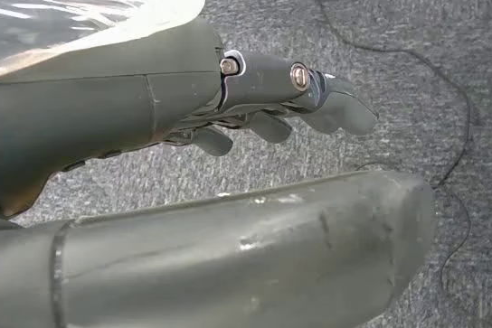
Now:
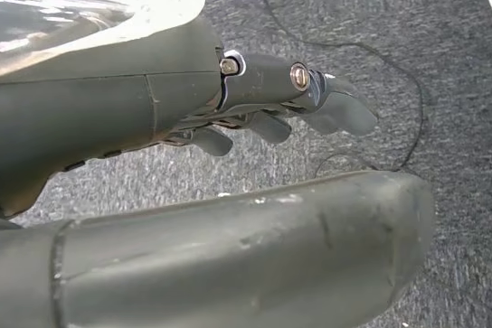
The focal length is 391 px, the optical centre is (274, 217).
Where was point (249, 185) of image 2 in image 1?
[277, 180]
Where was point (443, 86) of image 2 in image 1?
out of view
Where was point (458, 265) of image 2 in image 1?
[485, 294]
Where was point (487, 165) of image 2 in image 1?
out of view
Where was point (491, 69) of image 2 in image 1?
out of view
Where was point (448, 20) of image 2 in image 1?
out of view
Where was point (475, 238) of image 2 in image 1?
out of view
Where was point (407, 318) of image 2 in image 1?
out of view
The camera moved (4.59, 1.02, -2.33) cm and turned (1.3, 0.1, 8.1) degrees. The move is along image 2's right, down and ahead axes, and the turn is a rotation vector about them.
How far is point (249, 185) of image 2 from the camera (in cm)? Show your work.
In image 1: (277, 180)
Lens distortion: small
Corrected for the turn = (277, 180) rotated by (-1.3, -0.1, -8.1) degrees = (272, 189)
Disparity in x = 272 − 249 = 23 px
Pixels from centre = 272 − 274 = -2 px
Depth = (focal length × move right − pixels from centre × move ahead) / disparity = (391 × 4.59 − (-2) × (-2.33)) / 23 = (1794.69 − 4.66) / 23 = 1790.03 / 23 = 77.8 cm
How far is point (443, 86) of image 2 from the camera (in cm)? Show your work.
In image 1: out of view, so can't triangulate
Depth by eye ≈ 72.5 cm
